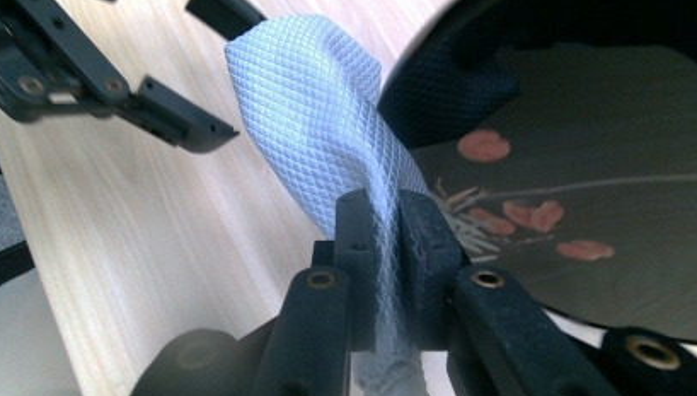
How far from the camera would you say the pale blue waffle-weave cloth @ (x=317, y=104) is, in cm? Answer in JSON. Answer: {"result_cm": 10.4}
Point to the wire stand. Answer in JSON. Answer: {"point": null}
